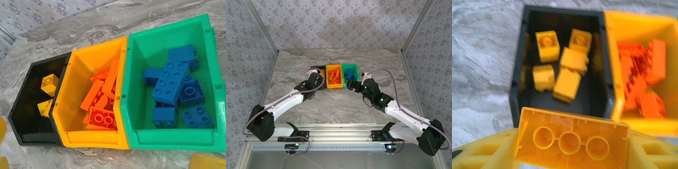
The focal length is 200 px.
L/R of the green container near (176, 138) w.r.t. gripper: right
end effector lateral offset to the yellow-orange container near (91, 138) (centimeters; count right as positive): -1
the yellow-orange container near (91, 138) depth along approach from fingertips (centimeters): 18
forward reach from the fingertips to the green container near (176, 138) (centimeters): 12
